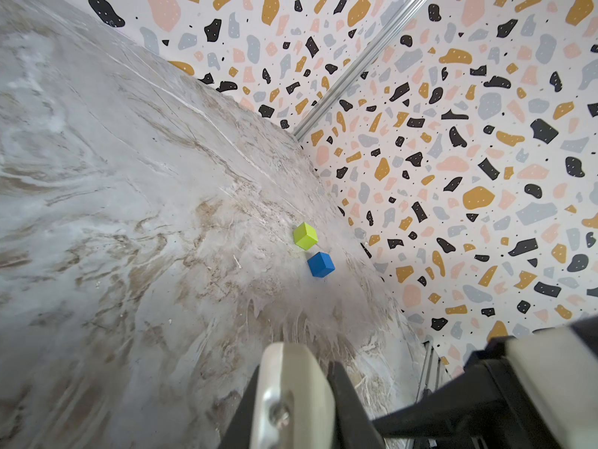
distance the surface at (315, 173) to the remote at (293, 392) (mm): 734
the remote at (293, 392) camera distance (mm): 63
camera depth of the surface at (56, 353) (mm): 149
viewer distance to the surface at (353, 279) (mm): 539
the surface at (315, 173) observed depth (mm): 773
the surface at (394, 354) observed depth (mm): 482
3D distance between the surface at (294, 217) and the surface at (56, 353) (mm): 385
